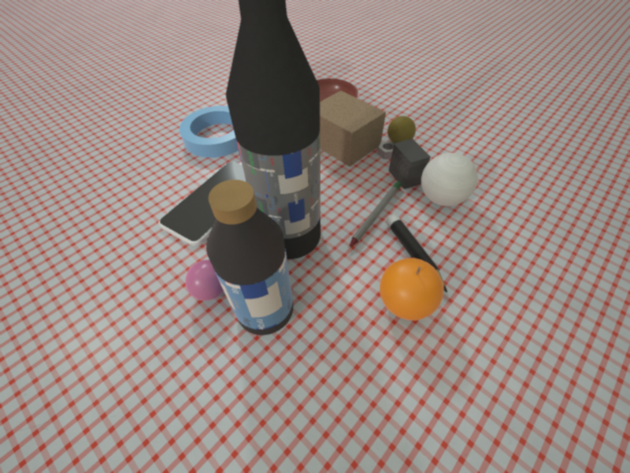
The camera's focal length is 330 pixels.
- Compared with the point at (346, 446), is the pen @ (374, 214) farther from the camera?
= Yes
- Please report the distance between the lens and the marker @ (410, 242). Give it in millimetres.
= 381
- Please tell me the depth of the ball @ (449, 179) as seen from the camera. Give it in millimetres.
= 390
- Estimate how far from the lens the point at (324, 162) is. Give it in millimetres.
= 498
